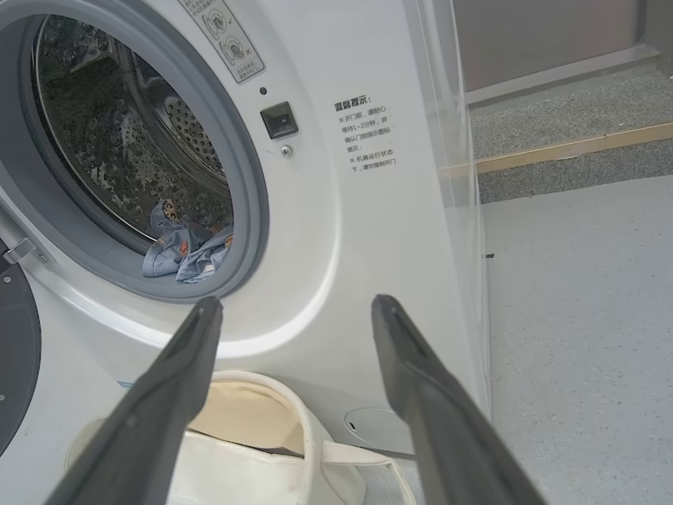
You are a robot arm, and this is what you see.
**what depth is the point at (67, 7) at
Use a full sentence.**
Judging by eye, the point at (67, 7) is 24.4 cm from the camera.

**Distance of the point at (5, 396) from the lens? Use a full sentence.**
From where the picture was taken, the point at (5, 396) is about 42.9 cm away.

**Can you tell how far the point at (661, 20) is from the camera? Use a full sentence.**
The range from the camera to the point at (661, 20) is 92.4 cm.

**What's the difference between how far the point at (261, 480) is and how far the point at (333, 94) is from the camera? Use a full sentence.**
The distance from the camera to the point at (261, 480) exceeds that to the point at (333, 94) by 25.8 cm.

**How far does the camera sit from the point at (160, 241)? Use a full sentence.**
Measured from the camera, the point at (160, 241) is 48.6 cm away.

**Can you tell how far the point at (100, 98) is from the camera? Use a full sentence.**
The point at (100, 98) has a depth from the camera of 56.9 cm.

**how far away is the point at (160, 241) from the point at (100, 98)
Use a full sentence.**
The real-world distance between the point at (100, 98) and the point at (160, 241) is approximately 28.9 cm.

